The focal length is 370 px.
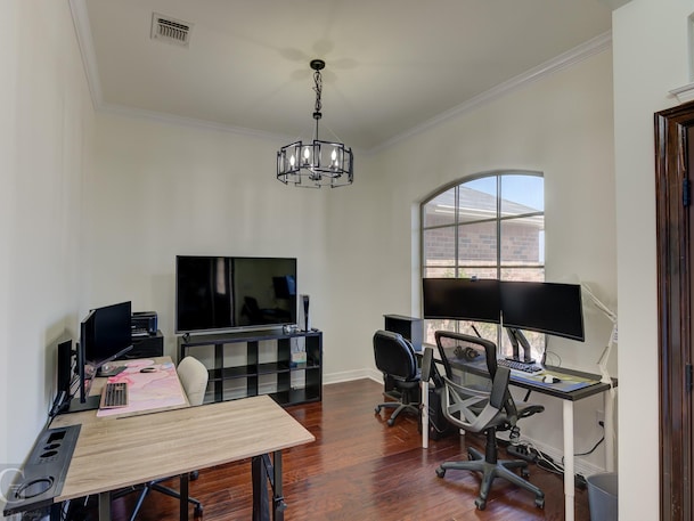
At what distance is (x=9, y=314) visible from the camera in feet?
4.27

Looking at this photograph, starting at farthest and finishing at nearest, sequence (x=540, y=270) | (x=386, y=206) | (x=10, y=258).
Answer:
(x=386, y=206) → (x=540, y=270) → (x=10, y=258)

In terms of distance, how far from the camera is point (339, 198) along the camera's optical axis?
5.13 metres

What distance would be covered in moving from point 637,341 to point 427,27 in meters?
2.32

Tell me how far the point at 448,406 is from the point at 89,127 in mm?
3950

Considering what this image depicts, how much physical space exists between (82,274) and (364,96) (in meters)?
3.15

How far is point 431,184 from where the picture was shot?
430 cm

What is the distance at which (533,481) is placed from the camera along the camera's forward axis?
274 centimetres

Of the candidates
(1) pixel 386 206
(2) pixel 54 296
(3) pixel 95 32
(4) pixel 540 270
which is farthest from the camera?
(1) pixel 386 206

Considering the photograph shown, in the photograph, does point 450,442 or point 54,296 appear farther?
point 450,442

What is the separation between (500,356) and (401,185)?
7.99ft

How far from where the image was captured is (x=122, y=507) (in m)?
2.43

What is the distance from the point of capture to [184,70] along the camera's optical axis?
3.14 metres

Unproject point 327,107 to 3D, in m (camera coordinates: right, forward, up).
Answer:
(-0.20, 3.86, 1.59)

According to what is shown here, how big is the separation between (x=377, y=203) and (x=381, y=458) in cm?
326

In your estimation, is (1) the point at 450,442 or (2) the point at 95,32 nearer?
(2) the point at 95,32

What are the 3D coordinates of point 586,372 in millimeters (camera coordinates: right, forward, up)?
(1782, 2777, -831)

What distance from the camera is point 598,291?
271 cm

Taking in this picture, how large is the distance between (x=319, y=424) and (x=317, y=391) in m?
0.70

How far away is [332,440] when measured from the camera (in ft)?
11.0

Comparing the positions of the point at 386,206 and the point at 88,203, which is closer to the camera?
the point at 88,203

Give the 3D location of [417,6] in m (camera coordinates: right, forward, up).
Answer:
(0.45, 2.38, 1.63)

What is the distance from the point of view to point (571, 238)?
2.91m
